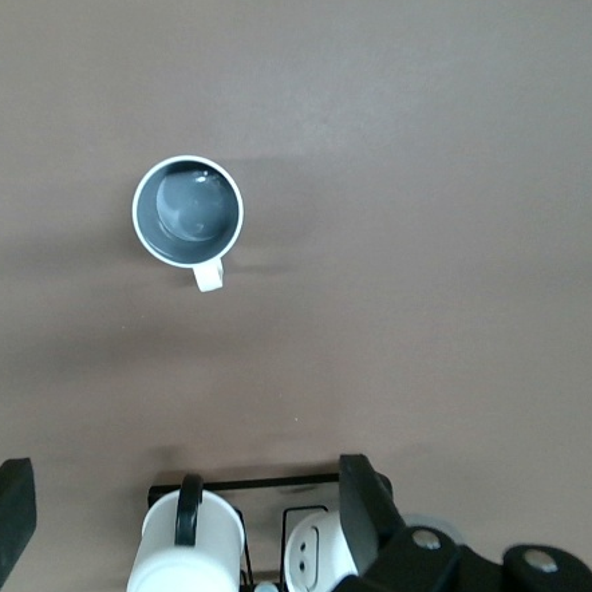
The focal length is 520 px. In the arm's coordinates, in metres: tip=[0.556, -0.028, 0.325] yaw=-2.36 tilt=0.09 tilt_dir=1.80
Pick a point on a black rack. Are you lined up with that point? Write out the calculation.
Black rack: pixel (245, 489)
Where the gripper would land: (219, 289)
Error right in the image: about 0.021 m
Error up in the image: about -0.227 m
Image right, in the arm's axes = (cos(yaw), sin(yaw)) = (cos(-2.36), sin(-2.36)) = (-0.710, -0.704)
Image up, in the arm's axes = (-sin(yaw), cos(yaw)) = (0.704, -0.710)
Move = error right * image right + error up * image up = 0.021 * (-0.710, -0.704) + (-0.227) * (0.704, -0.710) = (-0.175, 0.146) m
Target = tip + move = (0.556, -0.028) + (-0.175, 0.146) = (0.381, 0.118) m
Length of the move = sqrt((-0.175)^2 + 0.146^2) = 0.228 m
Lined up (within 0.02 m)? 0.228 >= 0.02, so no
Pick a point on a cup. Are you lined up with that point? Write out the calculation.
Cup: pixel (189, 209)
Where the gripper would land: (219, 289)
Error right in the image: about -0.029 m
Error up in the image: about 0.060 m
Image right, in the arm's axes = (cos(yaw), sin(yaw)) = (cos(-2.36), sin(-2.36)) = (-0.710, -0.704)
Image up, in the arm's axes = (-sin(yaw), cos(yaw)) = (0.704, -0.710)
Move = error right * image right + error up * image up = -0.029 * (-0.710, -0.704) + 0.060 * (0.704, -0.710) = (0.063, -0.022) m
Target = tip + move = (0.556, -0.028) + (0.063, -0.022) = (0.619, -0.050) m
Length of the move = sqrt(0.063^2 + (-0.022)^2) = 0.067 m
Lined up (within 0.02 m)? 0.067 >= 0.02, so no
